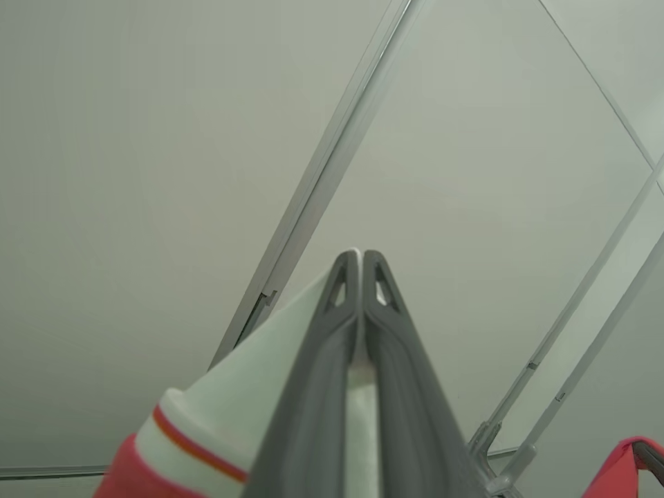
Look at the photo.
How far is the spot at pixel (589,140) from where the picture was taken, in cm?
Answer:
Approximately 81.9 centimetres
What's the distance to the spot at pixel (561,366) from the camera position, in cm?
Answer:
Approximately 109.1 centimetres
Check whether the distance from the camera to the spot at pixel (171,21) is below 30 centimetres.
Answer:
No
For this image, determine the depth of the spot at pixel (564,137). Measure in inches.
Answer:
Approximately 30.7 inches
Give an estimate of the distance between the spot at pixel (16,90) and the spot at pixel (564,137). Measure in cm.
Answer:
Approximately 101.9 centimetres
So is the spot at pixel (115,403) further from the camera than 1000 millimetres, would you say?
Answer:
No
